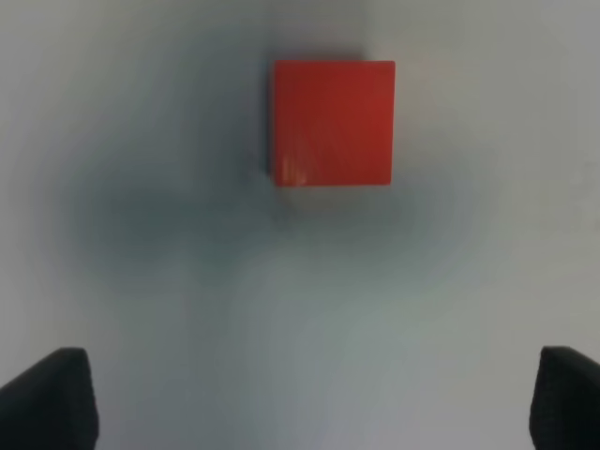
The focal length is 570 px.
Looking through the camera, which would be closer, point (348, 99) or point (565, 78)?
point (348, 99)

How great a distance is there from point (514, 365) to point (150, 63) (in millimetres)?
205

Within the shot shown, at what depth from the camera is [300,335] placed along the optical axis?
249 millimetres

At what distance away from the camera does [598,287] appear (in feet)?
0.852

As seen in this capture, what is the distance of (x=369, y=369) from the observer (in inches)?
10.04

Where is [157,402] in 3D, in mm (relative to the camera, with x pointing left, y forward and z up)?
(60, 247, -78)

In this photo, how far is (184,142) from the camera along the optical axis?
231 mm

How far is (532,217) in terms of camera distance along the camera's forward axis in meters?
0.251

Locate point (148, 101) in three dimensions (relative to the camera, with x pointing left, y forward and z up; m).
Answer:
(0.060, 0.227, 0.048)

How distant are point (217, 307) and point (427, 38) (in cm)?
14.2

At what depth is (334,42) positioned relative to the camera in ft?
0.759

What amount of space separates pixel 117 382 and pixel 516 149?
7.74 inches

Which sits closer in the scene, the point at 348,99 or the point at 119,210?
the point at 348,99

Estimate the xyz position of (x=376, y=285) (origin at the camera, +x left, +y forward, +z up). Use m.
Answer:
(-0.034, 0.249, -0.028)

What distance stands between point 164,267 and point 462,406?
0.485 ft

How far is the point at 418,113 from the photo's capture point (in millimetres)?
239

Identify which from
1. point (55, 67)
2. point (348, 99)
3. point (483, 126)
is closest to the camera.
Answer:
point (348, 99)

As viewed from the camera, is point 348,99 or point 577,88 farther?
point 577,88

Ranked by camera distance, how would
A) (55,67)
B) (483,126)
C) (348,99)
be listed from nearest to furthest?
(348,99) → (55,67) → (483,126)

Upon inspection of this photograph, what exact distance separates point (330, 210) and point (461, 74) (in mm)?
78

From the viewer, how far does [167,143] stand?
230mm

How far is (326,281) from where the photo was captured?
0.809ft
